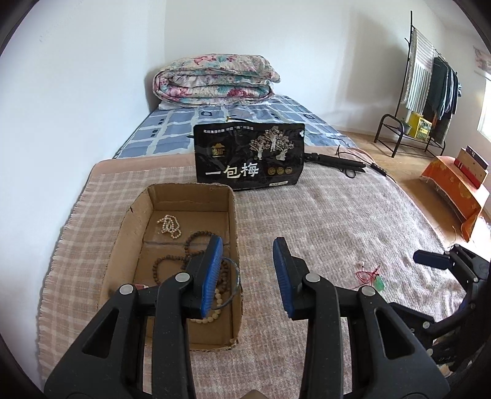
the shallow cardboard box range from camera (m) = 0.33
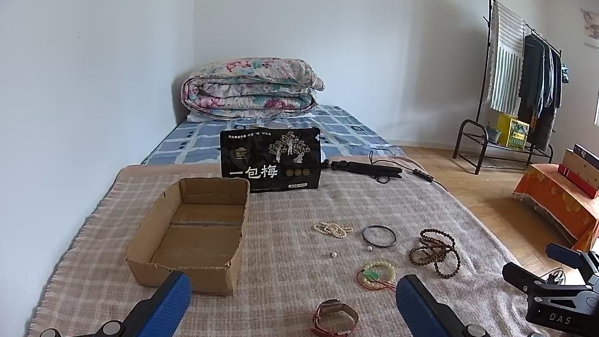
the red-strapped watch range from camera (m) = 0.33
